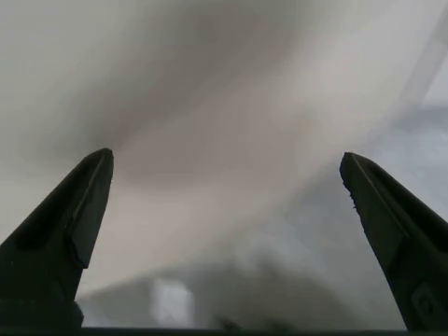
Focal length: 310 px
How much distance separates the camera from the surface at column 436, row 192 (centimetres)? Around 59.9 centimetres.
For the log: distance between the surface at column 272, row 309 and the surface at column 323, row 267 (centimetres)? Around 15.2 centimetres.
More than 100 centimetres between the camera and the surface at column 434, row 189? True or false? False.
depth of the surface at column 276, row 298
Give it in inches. Around 27.4 inches.
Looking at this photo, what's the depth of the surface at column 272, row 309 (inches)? Around 27.4 inches.
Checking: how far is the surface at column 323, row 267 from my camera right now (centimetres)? Around 66.0 centimetres.
